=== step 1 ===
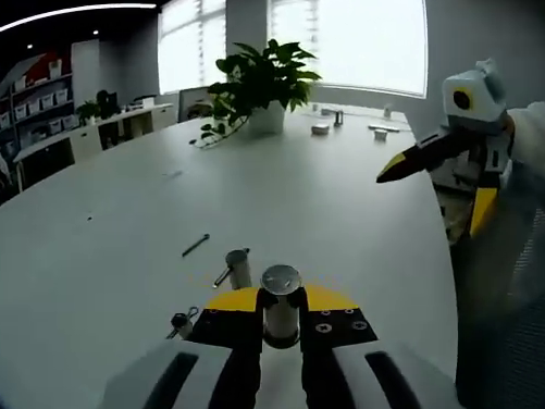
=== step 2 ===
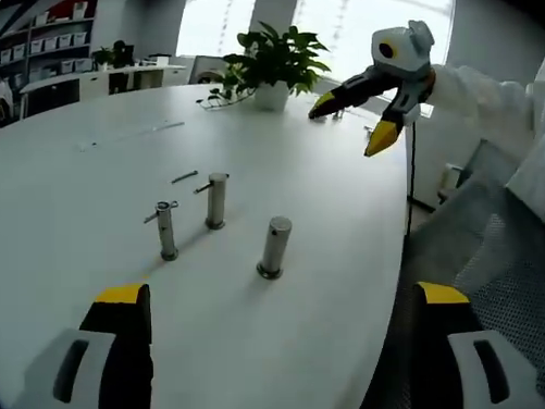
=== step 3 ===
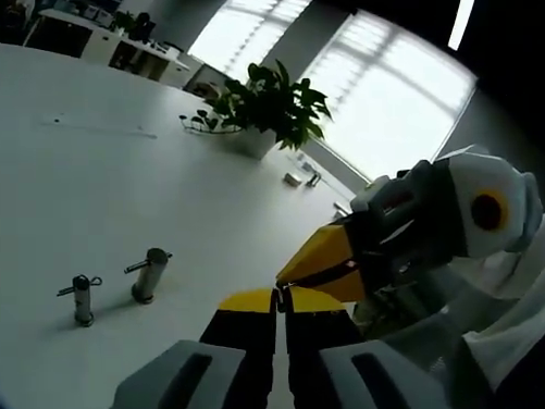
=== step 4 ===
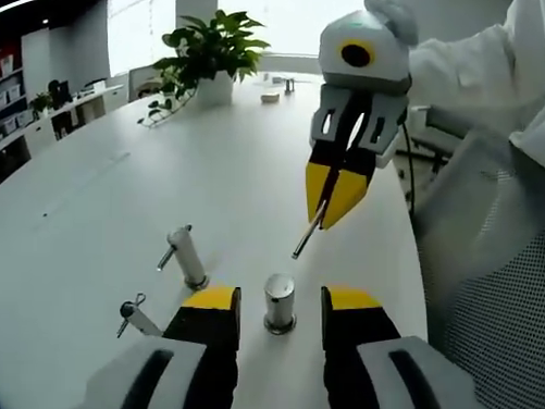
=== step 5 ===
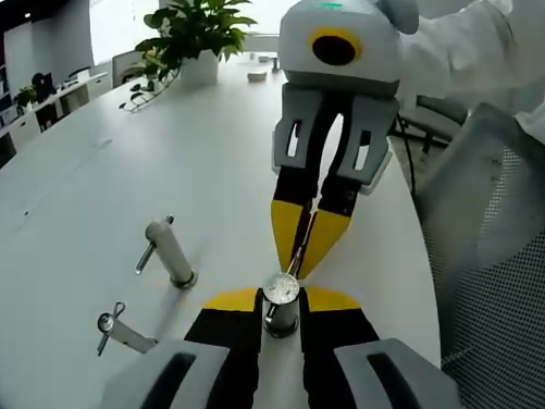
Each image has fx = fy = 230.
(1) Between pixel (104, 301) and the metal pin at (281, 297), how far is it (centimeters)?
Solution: Best guess: 17.3 cm.
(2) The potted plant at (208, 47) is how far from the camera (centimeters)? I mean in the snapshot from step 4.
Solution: Estimated at 61.4 cm.
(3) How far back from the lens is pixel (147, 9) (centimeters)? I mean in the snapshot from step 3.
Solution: 303.9 cm or so.
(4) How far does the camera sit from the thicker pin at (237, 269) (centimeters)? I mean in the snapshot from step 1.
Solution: 18.6 cm or so.
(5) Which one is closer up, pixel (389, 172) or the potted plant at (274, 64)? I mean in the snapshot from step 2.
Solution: It's pixel (389, 172).
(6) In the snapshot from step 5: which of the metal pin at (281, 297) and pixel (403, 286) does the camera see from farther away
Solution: My answer is pixel (403, 286).
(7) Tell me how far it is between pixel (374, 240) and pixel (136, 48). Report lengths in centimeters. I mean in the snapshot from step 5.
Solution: Estimated: 85.0 cm.
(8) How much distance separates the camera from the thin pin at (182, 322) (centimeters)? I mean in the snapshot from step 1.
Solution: About 13.4 cm.
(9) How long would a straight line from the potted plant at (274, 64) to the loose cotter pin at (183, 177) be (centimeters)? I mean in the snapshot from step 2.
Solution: Just about 62.7 cm.
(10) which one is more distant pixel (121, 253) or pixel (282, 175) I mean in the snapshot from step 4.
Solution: It would be pixel (282, 175).
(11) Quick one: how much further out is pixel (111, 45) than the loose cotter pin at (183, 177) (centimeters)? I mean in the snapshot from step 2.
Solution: 280.4 cm farther.
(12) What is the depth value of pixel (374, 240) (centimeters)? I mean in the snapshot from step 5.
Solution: The depth is 21.9 cm.
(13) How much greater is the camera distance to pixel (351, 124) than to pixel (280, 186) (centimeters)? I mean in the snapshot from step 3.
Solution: Around 150.5 cm deeper.
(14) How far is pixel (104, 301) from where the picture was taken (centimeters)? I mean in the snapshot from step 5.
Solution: It's roughly 15.9 cm from the lens.
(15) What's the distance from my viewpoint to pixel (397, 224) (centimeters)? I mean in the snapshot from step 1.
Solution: 32.5 cm.
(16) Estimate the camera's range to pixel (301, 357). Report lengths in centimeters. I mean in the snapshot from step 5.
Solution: Roughly 14.0 cm from the viewpoint.
